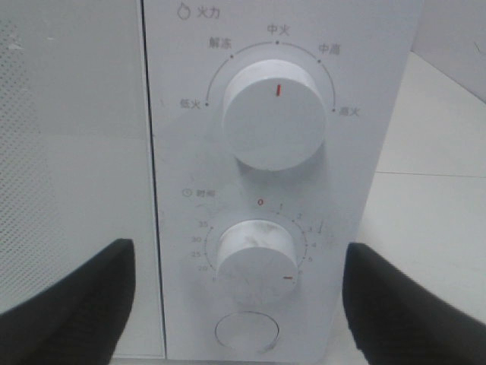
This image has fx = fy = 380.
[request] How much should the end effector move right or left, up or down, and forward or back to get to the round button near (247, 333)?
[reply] right: 0 inches, then down: 3 inches, then forward: 3 inches
